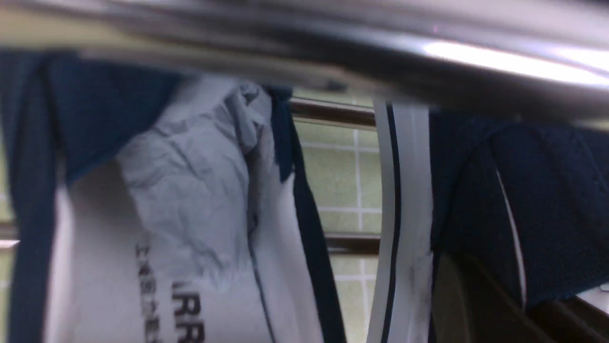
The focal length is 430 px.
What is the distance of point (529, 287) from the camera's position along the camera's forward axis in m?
0.096

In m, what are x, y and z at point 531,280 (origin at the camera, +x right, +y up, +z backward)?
(0.051, -0.023, -0.098)

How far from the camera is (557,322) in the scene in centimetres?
8.6

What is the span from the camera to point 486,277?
0.099 metres

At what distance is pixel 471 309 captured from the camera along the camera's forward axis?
0.294 feet

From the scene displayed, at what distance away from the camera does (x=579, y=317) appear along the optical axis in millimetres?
90

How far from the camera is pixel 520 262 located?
101 mm

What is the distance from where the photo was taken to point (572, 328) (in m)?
0.084

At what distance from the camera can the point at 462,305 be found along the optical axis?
93mm

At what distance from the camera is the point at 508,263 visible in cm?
10.3

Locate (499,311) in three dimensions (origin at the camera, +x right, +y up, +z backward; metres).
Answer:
(0.039, -0.028, -0.088)

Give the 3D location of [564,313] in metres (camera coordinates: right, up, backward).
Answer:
(0.053, -0.028, -0.088)
